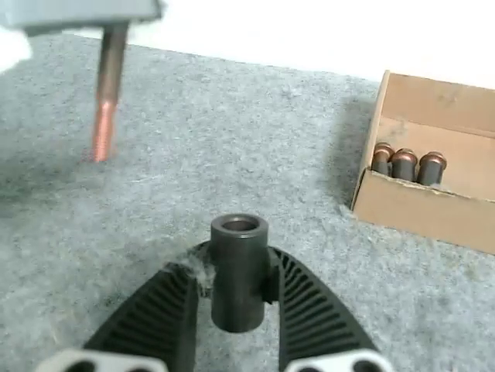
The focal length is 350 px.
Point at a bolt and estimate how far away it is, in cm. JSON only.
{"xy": [104, 96], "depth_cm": 15.7}
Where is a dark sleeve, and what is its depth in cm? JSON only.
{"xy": [238, 267], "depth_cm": 10.9}
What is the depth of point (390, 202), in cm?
25.0
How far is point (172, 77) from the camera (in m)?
0.436
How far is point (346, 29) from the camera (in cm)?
41.8
